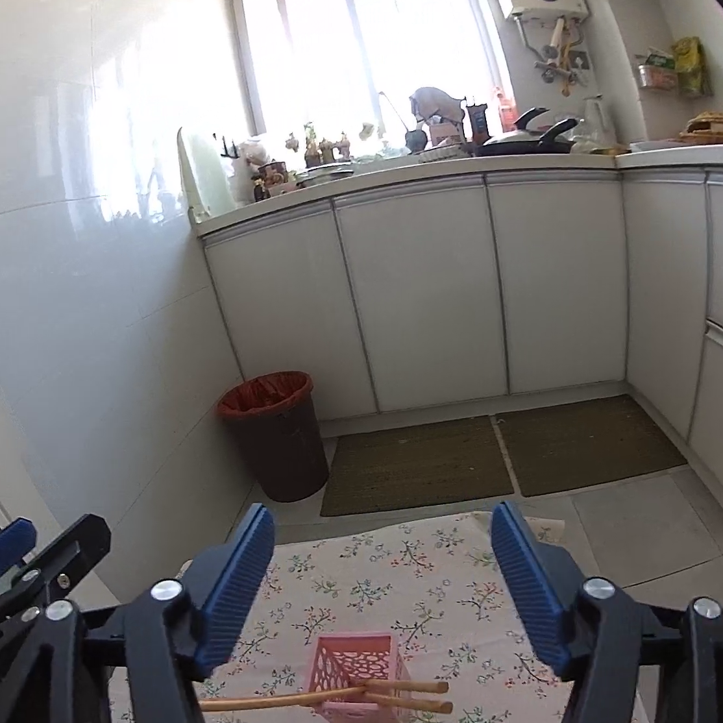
How broad is the red waste bin, in m?
0.22 metres
Whats the length of the red waste bin
Report lengths in m.
0.36 metres
From where this photo was taken, how far away is the floral cloth, in m?
0.46 metres
Which object lies further away from the lens, the wooden chopstick located at (313,697) or the pink basket?
The pink basket
